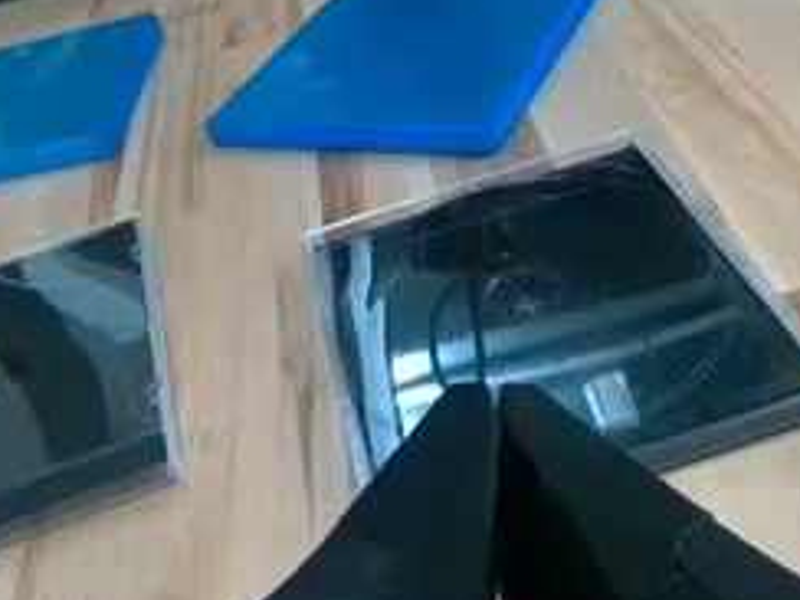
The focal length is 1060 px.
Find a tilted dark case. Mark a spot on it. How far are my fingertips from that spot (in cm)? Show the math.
Where the fingertips would meet: at (496, 419), depth ~ 10.9 cm
Tilted dark case: at (575, 306), depth ~ 32.4 cm
Forward = object depth - fingertip depth = 32.4 - 10.9 = 21.5 cm
Right of the fingertips ~ 4.5 cm
Down from the fingertips ~ 0.2 cm
Distance = sqrt(forward**2 + right**2 + down**2) = sqrt(21.5**2 + 4.5**2 + 0.2**2) = 22.0 cm
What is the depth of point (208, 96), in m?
0.51
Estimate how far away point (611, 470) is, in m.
0.08
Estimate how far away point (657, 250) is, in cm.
33.6
